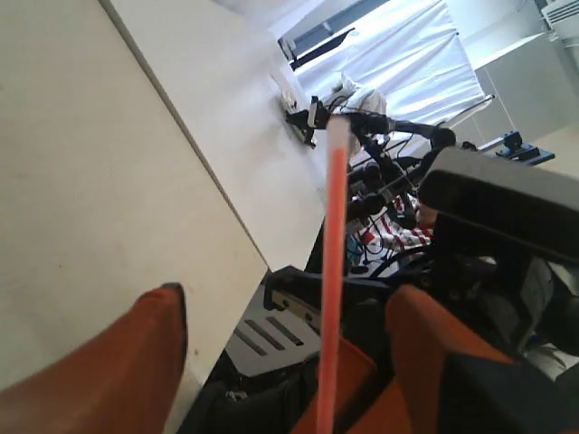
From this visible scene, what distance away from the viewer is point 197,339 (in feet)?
1.639

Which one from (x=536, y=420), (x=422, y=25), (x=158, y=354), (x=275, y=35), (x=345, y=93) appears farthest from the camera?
(x=422, y=25)

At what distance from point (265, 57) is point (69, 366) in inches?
61.40

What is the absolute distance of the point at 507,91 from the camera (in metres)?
4.425

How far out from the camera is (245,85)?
3.805 ft

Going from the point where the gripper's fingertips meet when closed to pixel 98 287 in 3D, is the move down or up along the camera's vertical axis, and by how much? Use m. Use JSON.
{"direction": "down", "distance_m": 0.051}

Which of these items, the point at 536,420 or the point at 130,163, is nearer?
the point at 536,420

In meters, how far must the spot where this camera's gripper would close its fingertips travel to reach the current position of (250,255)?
0.605

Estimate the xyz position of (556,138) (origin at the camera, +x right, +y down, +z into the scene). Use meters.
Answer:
(2.563, -0.552, 4.295)

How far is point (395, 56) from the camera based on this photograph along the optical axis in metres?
2.979

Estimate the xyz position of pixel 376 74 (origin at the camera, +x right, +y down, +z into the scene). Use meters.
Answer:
(0.593, -0.818, 2.991)

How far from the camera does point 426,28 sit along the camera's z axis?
2.954 m

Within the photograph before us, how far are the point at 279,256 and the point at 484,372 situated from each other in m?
0.746

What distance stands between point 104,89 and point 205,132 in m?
0.225

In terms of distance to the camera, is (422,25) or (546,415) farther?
(422,25)

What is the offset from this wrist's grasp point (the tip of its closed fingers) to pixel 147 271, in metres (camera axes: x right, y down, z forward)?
(-0.153, 0.049, 0.359)

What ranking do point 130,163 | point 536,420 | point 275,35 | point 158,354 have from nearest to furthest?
point 536,420 < point 158,354 < point 130,163 < point 275,35

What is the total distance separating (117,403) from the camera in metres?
0.075

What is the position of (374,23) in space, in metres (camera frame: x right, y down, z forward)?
(0.575, -1.151, 2.970)

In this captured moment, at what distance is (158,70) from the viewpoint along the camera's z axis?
726 millimetres

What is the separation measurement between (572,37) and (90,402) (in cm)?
521.4

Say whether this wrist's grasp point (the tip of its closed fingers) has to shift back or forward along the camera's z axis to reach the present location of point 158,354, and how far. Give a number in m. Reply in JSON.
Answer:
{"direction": "back", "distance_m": 0.024}

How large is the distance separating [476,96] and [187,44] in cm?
252.0

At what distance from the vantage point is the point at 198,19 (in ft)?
3.484

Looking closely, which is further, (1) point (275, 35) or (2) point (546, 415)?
(1) point (275, 35)

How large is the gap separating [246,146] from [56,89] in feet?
1.562

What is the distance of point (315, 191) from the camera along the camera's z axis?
1.308 m
